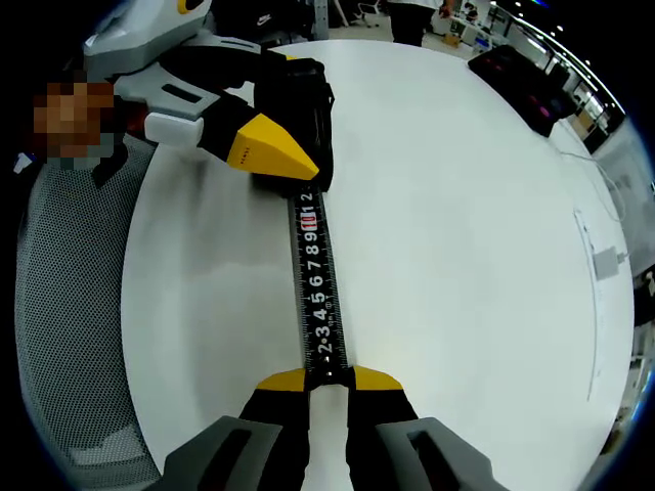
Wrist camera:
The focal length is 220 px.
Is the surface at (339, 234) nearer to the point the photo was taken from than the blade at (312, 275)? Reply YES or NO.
NO
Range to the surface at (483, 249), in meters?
Roughly 0.141 m
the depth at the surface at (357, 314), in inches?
Roughly 5.2 in
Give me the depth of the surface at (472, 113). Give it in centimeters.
Roughly 18.5 cm
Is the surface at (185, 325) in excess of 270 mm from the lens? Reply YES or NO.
NO
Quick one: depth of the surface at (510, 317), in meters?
Roughly 0.126 m
